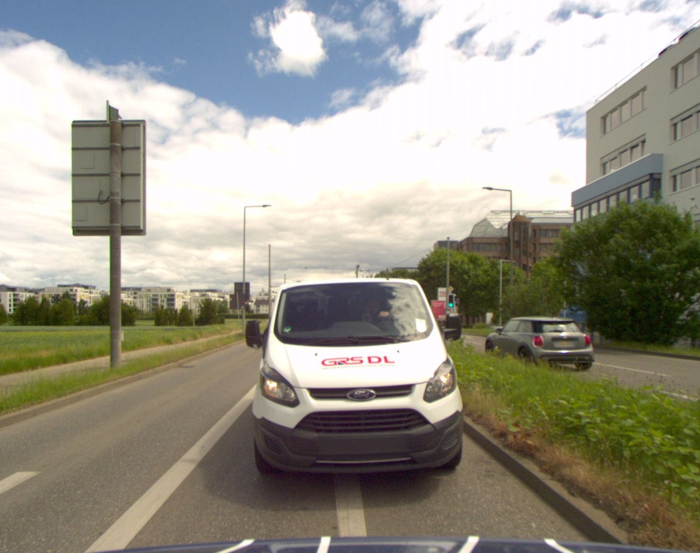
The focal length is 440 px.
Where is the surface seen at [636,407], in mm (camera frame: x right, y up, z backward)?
(2843, -1328, -4429)

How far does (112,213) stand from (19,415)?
732 centimetres

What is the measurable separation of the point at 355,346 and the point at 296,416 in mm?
1018

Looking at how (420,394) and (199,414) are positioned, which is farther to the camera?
(199,414)

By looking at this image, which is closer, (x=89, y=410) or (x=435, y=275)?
(x=89, y=410)

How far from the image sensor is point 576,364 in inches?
386

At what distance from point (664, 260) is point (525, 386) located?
12.9 meters

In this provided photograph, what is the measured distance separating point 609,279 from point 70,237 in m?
20.3

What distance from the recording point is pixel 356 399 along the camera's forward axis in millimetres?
3373

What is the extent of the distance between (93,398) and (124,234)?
6152mm

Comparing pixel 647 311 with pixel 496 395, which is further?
pixel 647 311

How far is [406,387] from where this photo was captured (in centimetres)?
353

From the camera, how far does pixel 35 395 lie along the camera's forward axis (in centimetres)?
781

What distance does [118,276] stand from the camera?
12.4 metres

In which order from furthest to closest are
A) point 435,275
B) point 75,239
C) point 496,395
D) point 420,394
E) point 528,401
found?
point 435,275 > point 75,239 > point 496,395 > point 528,401 > point 420,394

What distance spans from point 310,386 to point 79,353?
22.6m

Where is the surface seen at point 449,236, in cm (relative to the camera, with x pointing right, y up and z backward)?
(1041, 406, -4818)

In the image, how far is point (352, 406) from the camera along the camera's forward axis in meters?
3.36

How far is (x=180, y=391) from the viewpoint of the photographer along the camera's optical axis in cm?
948

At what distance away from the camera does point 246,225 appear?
3424 cm

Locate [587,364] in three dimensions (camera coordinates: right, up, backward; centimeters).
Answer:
(516, -196, -976)

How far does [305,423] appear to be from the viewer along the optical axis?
3.29 metres

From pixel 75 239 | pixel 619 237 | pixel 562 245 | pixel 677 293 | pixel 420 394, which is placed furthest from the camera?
pixel 562 245
